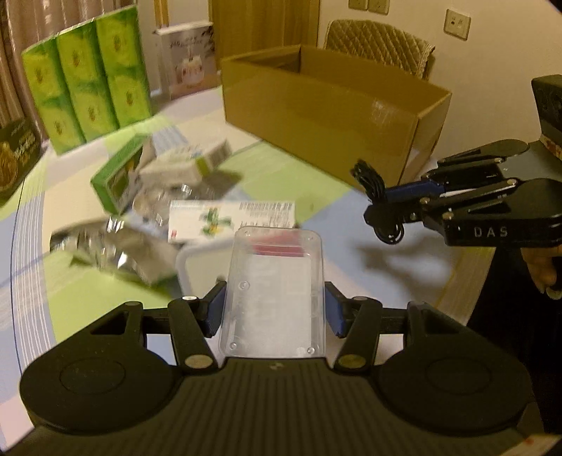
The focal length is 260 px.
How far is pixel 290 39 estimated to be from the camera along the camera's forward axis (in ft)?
2.67

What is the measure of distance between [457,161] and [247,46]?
80.6cm

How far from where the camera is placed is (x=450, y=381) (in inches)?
1.76

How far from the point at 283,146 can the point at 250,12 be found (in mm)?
625

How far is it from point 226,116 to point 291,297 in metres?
0.41

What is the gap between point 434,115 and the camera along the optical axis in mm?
265

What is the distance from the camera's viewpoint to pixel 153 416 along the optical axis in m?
0.04

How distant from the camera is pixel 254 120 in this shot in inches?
15.84

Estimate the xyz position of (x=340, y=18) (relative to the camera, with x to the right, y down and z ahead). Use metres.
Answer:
(0.247, -0.799, 0.763)

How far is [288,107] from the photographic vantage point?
1.095 ft

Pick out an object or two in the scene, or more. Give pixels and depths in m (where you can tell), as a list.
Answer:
- transparent case (272,291)
- green carton (117,180): 0.282 m
- white flat box (232,219): 0.248 m

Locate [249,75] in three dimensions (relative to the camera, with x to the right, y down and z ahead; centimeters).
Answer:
(-4.0, -22.1, 34.6)

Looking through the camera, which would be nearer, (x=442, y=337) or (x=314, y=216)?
(x=442, y=337)

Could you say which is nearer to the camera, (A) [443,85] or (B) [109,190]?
(B) [109,190]

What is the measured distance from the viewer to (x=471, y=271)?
247 mm

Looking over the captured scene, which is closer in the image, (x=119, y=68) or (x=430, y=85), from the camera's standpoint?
(x=430, y=85)

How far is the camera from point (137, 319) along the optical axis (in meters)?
0.08

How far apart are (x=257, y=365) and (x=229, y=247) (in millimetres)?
145
